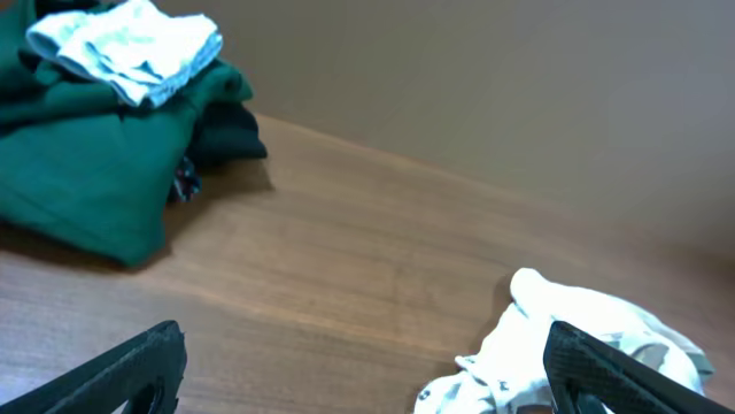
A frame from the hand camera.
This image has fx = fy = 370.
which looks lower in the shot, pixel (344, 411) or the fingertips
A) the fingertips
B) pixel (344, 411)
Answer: B)
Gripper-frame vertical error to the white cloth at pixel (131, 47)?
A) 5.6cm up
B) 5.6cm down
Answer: A)
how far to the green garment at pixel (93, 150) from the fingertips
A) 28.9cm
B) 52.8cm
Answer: A)
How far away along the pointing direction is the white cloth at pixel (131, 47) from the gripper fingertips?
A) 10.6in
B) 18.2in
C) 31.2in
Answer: A)
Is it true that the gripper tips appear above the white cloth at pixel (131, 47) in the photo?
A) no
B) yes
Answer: A)
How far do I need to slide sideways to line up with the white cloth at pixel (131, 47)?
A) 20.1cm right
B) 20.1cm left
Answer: B)
